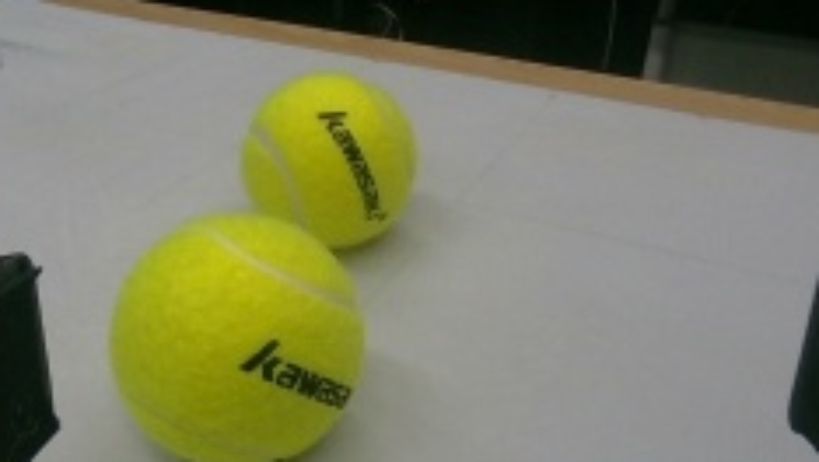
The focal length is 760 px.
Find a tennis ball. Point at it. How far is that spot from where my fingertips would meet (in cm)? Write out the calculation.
Where the fingertips would meet: pixel (415, 303), depth ≈ 11.2 cm
Tennis ball: pixel (236, 323), depth ≈ 17.2 cm
Ahead = object depth - fingertip depth = 17.2 - 11.2 = 6.0 cm
Right of the fingertips ≈ -3.6 cm
Down from the fingertips ≈ 0.8 cm
Distance = √(ahead² + right² + down²) = √(6.0² + (-3.6)² + 0.8²) = 7.0 cm
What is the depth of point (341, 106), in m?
0.267
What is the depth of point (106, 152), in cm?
37.9
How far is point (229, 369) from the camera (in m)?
0.172
